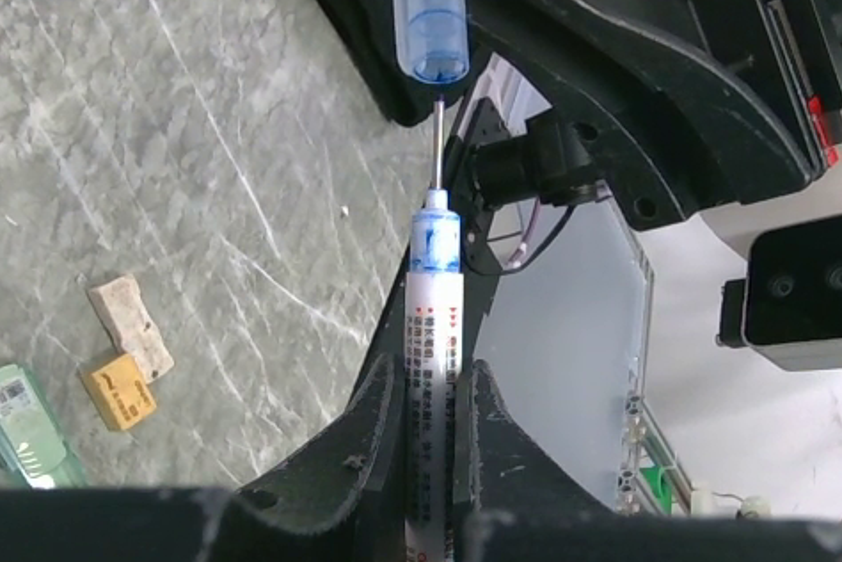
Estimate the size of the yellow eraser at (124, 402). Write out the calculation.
True size: about 3.2 cm
Edge pixels: (106, 365), (135, 424)
Size in the image = sqrt((135 - 106)^2 + (424 - 365)^2) = 66 px
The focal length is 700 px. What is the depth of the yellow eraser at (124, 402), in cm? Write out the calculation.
Depth = focal length * true size / size in the image = 700 * 3.2 / 66 = 33.9 cm
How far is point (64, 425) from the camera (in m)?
0.323
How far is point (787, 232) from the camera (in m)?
0.219
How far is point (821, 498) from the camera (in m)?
1.666
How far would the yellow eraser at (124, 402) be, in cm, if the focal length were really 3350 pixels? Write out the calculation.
Depth = focal length * true size / size in the image = 3350 * 3.2 / 66 = 162.4 cm
